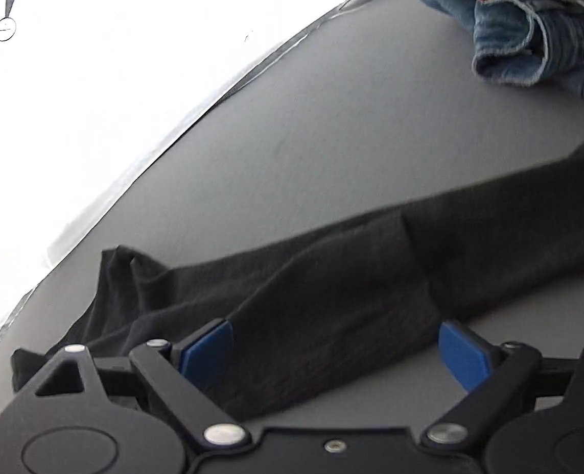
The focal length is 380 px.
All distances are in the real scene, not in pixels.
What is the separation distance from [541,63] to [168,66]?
15.31 inches

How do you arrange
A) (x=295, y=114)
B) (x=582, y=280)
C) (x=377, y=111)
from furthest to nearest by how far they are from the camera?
(x=295, y=114) > (x=377, y=111) > (x=582, y=280)

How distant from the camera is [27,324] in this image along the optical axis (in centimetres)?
43.2

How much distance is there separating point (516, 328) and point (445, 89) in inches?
8.40

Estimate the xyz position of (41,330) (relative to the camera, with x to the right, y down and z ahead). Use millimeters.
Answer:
(-326, 119, 400)

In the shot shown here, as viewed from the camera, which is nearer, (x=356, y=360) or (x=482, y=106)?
(x=356, y=360)

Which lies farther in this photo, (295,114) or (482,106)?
(295,114)

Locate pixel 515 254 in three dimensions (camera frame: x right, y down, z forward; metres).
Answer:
(0.116, 0.010, 0.175)

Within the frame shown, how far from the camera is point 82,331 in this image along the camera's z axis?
1.100ft

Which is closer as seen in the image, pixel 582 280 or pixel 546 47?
pixel 582 280

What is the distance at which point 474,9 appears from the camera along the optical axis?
0.250 meters

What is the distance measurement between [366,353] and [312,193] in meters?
0.138

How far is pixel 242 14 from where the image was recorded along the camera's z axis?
0.402m

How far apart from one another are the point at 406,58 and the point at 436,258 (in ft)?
0.788

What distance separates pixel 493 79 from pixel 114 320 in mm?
385

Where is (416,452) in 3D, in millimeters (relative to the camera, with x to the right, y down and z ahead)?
(18, 34, 50)

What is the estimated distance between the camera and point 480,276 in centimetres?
18.0

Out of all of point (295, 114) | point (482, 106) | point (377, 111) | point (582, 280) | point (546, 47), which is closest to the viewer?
point (582, 280)

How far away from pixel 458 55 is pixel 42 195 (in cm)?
51.3

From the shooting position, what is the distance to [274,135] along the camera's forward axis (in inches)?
14.24

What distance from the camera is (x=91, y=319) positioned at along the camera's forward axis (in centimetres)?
32.3

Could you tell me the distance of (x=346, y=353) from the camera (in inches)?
7.67

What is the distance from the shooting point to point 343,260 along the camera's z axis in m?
0.210
